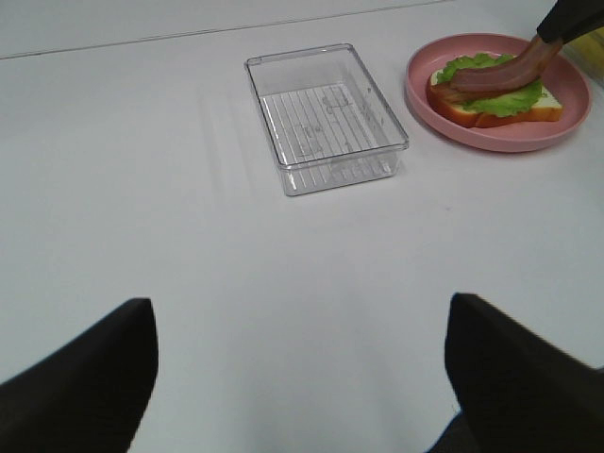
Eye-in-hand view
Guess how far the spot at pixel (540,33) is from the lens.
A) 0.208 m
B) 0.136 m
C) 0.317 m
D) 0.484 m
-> D
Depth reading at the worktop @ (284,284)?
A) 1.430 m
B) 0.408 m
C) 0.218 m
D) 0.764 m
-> B
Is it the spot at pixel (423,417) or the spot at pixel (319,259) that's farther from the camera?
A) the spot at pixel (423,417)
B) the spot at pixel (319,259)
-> B
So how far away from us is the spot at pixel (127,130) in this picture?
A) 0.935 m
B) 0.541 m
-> B
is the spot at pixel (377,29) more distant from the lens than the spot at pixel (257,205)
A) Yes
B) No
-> A
